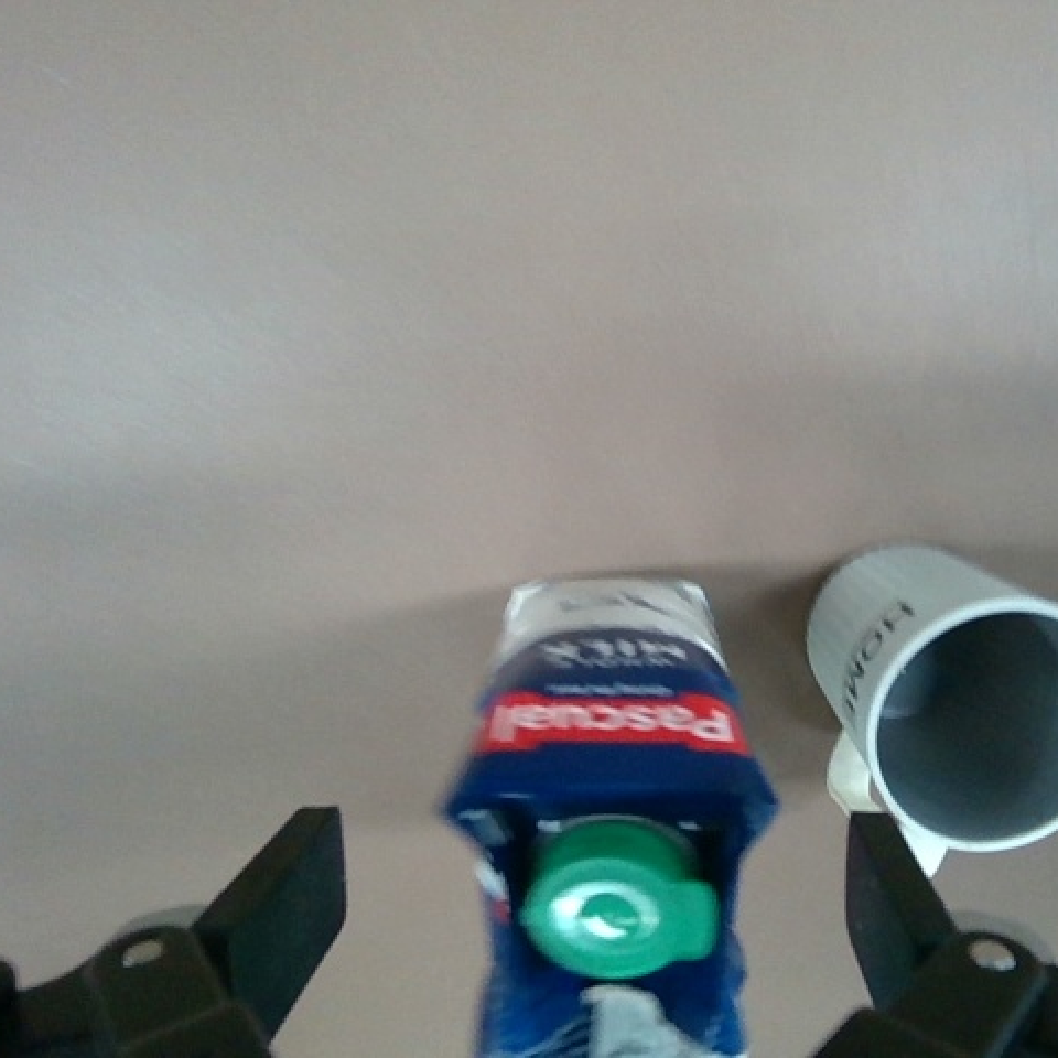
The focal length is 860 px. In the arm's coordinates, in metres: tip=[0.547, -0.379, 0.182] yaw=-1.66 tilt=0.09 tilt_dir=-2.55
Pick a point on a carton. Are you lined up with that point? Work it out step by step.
Carton: pixel (609, 849)
Spot straight below the gripper: (594, 861)
Offset right in the picture ≈ 0.002 m
Offset up in the picture ≈ 0.006 m
Picture right, in the arm's axes = (cos(yaw), sin(yaw)) = (cos(-1.66), sin(-1.66)) = (-0.089, -0.996)
Picture up, in the arm's axes = (-sin(yaw), cos(yaw)) = (0.996, -0.089)
Move = offset right × picture right + offset up × picture up = 0.002 × (-0.089, -0.996) + 0.006 × (0.996, -0.089) = (0.006, -0.003) m
Goal = tip + move = (0.547, -0.379) + (0.006, -0.003) = (0.553, -0.382) m
Length of the move = √(0.006² + (-0.003)²) = 0.007 m
Lined up (within 0.02 m)? 0.007 < 0.02, so yes
